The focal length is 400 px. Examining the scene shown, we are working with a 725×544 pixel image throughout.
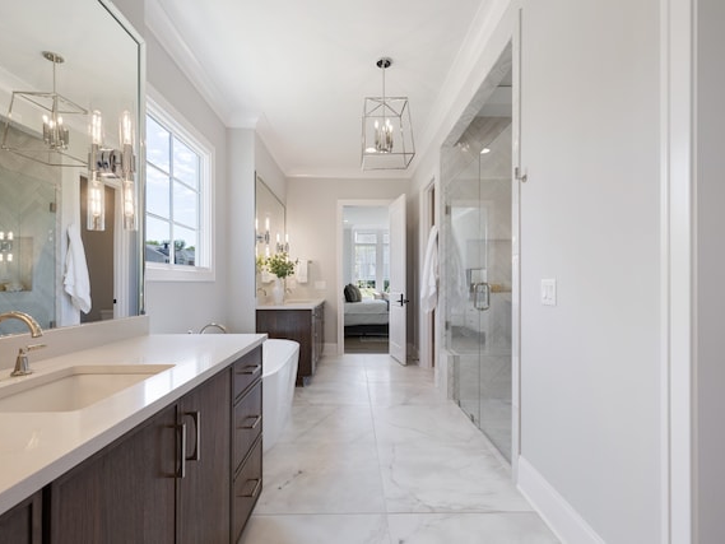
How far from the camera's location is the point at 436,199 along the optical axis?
159 inches

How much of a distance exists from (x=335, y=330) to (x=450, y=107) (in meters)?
3.43

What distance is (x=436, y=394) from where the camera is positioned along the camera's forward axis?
12.4ft

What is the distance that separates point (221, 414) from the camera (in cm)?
132

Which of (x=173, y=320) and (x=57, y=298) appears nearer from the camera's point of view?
(x=57, y=298)

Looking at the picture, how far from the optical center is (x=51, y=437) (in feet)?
2.14

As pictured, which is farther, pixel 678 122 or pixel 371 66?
pixel 371 66

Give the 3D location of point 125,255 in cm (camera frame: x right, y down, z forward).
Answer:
(-109, -8, 181)

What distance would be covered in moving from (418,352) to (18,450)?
16.2ft

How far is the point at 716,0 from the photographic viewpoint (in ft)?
3.36

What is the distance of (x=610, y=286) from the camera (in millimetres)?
1352

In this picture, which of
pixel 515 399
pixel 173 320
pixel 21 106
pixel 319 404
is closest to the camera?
pixel 21 106

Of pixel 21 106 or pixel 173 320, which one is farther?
pixel 173 320

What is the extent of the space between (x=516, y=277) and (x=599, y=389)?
2.64 feet

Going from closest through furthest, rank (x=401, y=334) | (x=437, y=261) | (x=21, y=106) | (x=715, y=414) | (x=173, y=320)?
(x=715, y=414)
(x=21, y=106)
(x=173, y=320)
(x=437, y=261)
(x=401, y=334)

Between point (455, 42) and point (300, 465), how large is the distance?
2915mm

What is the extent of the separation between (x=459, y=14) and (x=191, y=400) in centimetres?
260

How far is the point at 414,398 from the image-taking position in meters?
3.65

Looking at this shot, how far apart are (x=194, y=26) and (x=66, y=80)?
142cm

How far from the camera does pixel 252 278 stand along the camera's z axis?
155 inches

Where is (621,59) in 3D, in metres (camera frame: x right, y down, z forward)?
(0.84, -0.69, 1.30)

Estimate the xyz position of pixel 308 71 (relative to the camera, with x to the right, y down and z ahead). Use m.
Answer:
(-0.42, -1.57, 3.12)

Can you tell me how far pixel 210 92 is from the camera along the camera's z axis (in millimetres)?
3289
